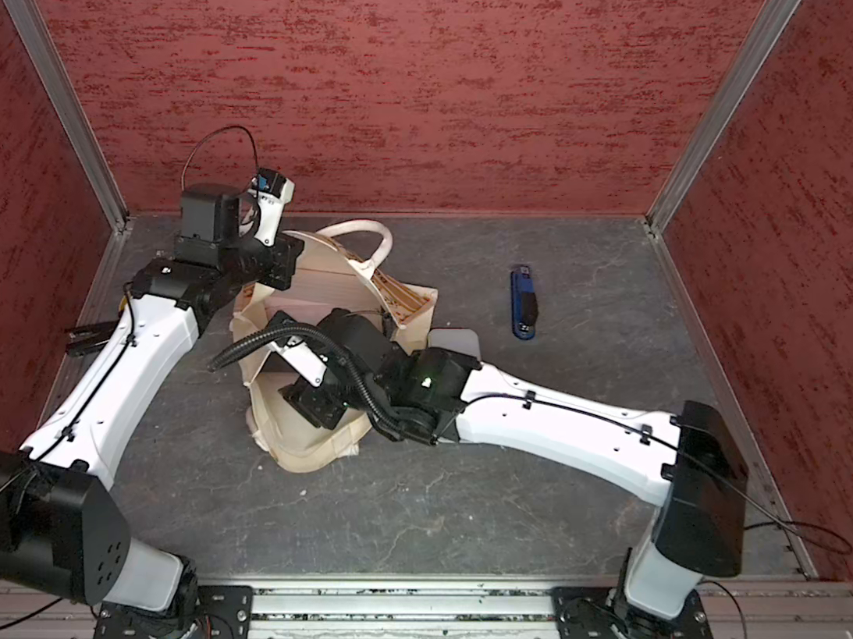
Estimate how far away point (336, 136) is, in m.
1.10
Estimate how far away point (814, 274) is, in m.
0.84
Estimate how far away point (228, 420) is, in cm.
93.8
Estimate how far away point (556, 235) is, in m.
1.22
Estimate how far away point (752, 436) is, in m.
0.98
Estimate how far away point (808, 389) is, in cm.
85.7
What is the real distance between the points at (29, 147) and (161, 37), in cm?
28.7
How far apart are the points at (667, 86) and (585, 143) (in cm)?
16.8
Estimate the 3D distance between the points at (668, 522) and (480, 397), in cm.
17.1
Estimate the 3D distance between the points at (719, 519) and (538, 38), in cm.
77.1
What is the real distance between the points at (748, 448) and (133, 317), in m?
1.00
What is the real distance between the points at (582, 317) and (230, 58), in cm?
79.6
